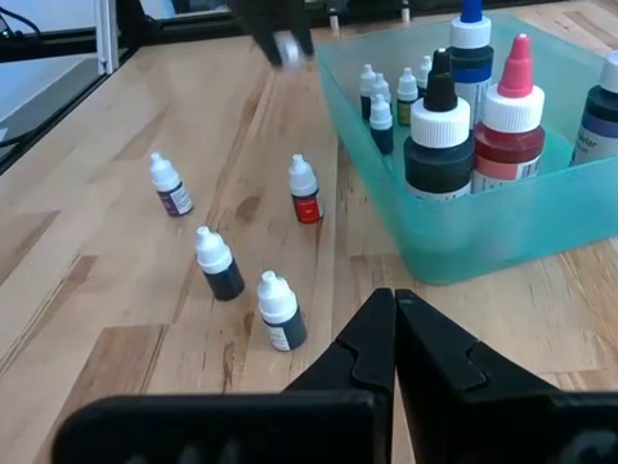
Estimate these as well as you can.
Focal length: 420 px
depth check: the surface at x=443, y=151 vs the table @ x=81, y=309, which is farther table @ x=81, y=309
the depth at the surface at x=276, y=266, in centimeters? 26.8
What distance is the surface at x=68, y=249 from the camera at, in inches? 12.5
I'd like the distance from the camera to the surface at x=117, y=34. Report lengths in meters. 0.626
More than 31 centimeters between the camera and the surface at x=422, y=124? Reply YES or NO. NO.
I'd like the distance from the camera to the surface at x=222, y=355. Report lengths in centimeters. 22.6
